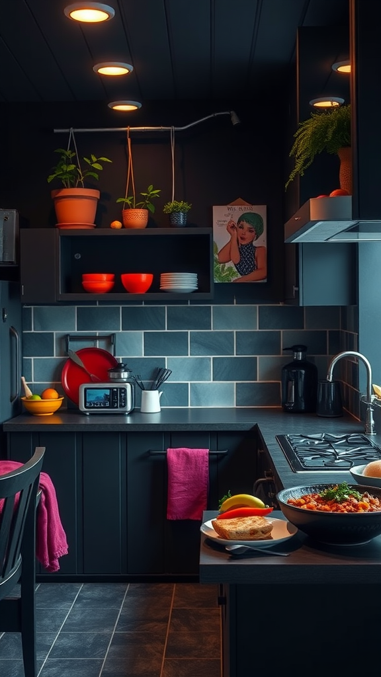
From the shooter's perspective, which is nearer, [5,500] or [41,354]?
[5,500]

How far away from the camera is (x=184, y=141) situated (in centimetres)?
435

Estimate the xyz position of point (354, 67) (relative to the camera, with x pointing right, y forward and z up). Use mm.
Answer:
(466, 2205, 773)

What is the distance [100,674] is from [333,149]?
6.98ft

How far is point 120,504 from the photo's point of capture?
389 cm

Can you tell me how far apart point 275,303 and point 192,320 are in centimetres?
48

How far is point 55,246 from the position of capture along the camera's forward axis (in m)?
4.11

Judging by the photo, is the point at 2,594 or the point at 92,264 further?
the point at 92,264

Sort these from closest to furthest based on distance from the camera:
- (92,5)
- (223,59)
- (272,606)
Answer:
(272,606) < (92,5) < (223,59)

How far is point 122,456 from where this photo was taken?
3.88 m

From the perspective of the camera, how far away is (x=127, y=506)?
3889mm

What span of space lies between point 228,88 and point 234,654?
10.2 feet

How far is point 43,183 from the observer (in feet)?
14.4

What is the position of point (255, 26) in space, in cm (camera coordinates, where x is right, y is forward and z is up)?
(27, 322, 130)

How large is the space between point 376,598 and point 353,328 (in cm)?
221

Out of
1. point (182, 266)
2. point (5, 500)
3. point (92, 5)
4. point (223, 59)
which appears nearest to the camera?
point (5, 500)

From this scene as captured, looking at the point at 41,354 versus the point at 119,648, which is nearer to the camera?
the point at 119,648

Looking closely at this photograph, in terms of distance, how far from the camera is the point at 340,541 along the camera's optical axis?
1826mm

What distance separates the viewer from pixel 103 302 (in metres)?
4.40

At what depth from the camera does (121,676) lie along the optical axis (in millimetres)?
2941

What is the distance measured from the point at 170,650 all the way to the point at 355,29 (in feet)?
7.91

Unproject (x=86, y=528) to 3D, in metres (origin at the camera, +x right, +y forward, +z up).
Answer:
(-0.52, 3.89, -0.96)

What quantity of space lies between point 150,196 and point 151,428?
132 cm
